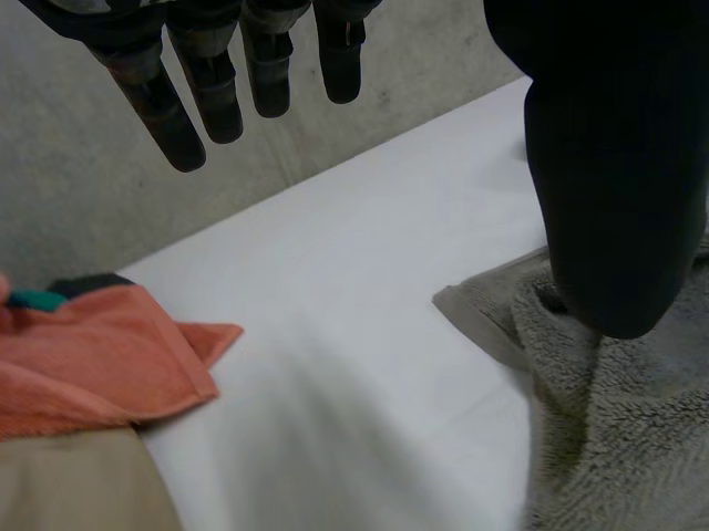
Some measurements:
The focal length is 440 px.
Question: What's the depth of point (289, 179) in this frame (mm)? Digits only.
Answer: 718

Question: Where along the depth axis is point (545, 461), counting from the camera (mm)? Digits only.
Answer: 215

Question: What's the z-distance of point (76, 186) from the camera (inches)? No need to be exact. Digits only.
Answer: 22

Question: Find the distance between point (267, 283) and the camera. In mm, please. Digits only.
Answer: 450

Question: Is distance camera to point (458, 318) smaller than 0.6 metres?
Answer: yes

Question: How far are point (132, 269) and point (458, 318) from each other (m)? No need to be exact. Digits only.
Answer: 0.49

